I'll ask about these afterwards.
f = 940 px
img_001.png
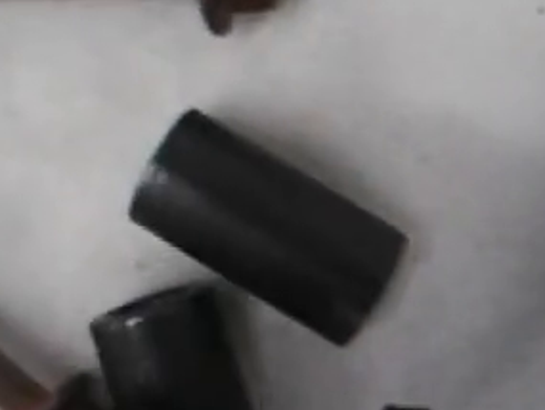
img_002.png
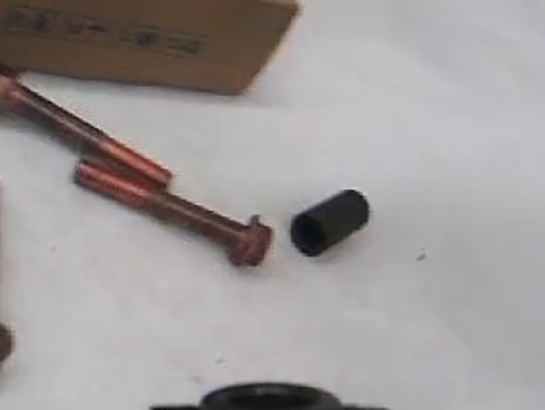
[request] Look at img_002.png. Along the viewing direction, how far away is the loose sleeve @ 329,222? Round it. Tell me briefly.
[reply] The loose sleeve @ 329,222 sits 36 cm from the camera.
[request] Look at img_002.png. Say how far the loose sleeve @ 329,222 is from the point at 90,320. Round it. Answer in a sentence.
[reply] The point at 90,320 lies at a distance from the loose sleeve @ 329,222 of about 11 cm.
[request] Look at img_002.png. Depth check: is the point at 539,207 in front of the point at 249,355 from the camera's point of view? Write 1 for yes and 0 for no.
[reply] 0
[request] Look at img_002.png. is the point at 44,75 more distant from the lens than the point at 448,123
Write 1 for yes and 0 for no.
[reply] 0
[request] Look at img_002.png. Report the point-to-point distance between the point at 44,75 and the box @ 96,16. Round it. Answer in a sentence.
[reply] Between the point at 44,75 and the box @ 96,16, the distance is 3 cm.
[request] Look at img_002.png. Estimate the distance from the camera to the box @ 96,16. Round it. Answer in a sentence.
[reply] In camera coordinates, the box @ 96,16 has a depth of 35 cm.
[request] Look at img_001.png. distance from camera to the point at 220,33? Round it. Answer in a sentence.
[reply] From where the picture was taken, the point at 220,33 is about 13 cm away.
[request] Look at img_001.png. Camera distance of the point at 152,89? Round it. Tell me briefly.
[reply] The point at 152,89 is at a depth of 14 cm.
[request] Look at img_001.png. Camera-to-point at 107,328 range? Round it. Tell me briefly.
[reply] The camera depth at the point at 107,328 is 12 cm.
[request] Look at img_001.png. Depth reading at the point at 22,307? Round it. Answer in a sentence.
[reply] Looking through the camera, the point at 22,307 is about 14 cm away.
